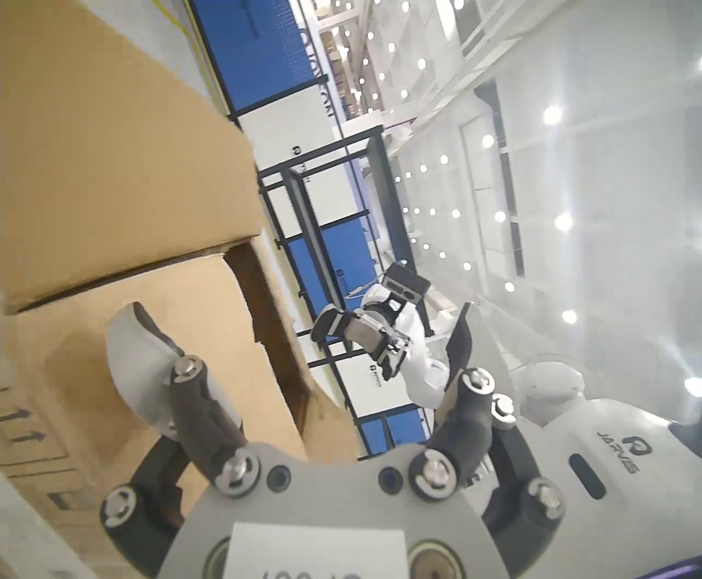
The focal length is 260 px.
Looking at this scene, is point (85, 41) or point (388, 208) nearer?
point (85, 41)

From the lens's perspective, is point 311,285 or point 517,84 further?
point 517,84

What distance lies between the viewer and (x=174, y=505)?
0.242 feet

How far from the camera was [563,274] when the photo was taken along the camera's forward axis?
4.038 meters

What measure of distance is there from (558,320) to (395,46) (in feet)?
19.441

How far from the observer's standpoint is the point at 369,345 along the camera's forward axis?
0.410m

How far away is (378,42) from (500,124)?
2892 mm

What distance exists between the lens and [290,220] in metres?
3.009

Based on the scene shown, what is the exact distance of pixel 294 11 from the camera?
2.304 metres

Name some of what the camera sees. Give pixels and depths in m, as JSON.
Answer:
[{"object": "brown box", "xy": [110, 137], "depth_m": 0.115}]

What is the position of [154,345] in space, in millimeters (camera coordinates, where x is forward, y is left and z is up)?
(86, 60, -17)

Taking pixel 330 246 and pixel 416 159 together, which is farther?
pixel 416 159

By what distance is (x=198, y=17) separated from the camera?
7.392ft

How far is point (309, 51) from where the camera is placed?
7.947 feet

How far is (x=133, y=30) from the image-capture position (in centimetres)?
143.2

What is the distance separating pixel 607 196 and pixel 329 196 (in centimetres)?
380.6

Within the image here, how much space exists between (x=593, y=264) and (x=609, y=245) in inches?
13.00

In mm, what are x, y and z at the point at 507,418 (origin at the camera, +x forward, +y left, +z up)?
(77, -52, -37)
